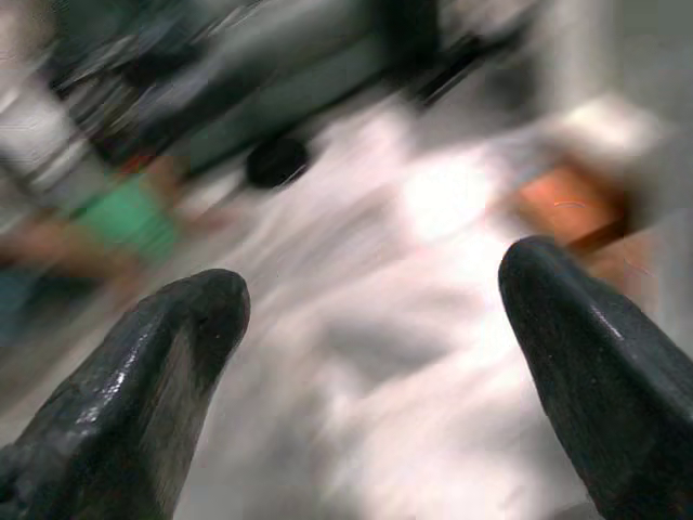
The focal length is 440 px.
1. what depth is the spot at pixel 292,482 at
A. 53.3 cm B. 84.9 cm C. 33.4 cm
B.
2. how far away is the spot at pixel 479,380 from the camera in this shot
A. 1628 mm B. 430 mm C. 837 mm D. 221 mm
C.
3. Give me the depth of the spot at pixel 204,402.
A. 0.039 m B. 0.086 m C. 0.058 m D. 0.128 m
B.
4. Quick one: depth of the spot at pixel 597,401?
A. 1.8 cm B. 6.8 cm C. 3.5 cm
B.
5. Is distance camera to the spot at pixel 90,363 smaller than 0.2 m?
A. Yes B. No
A.
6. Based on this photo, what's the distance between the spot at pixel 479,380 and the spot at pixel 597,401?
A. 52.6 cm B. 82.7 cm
B.
